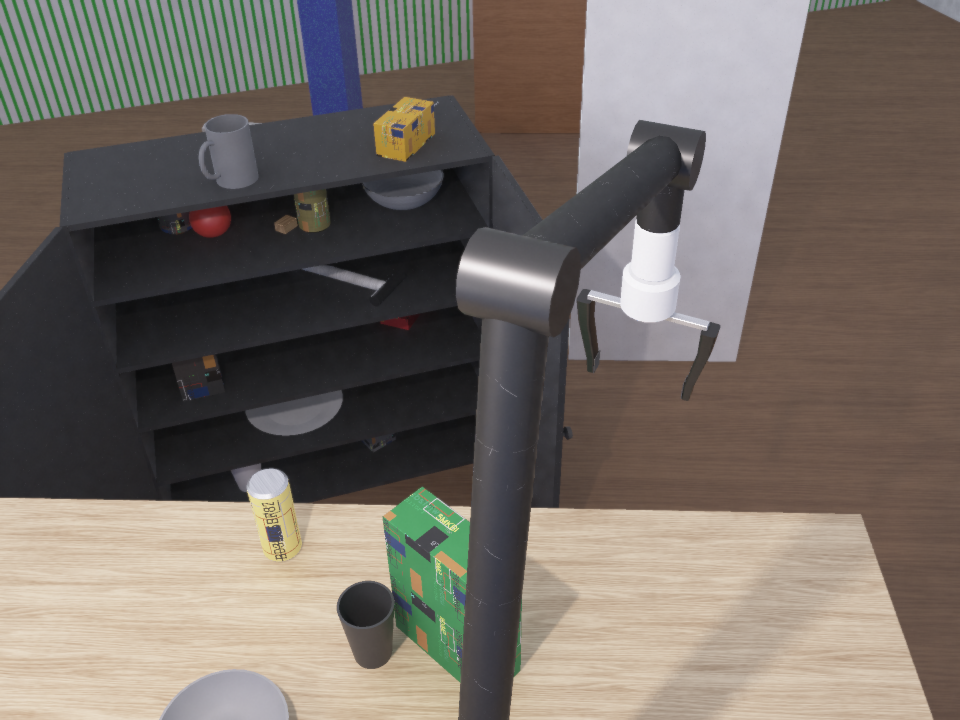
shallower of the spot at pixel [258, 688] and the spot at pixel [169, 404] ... The spot at pixel [258, 688]
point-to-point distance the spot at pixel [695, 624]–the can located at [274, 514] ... 2 feet
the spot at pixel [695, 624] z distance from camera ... 4 feet
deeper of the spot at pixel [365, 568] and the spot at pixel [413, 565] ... The spot at pixel [365, 568]
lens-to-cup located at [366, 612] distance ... 4 feet
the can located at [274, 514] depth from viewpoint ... 4 feet
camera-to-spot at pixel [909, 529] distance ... 7 feet
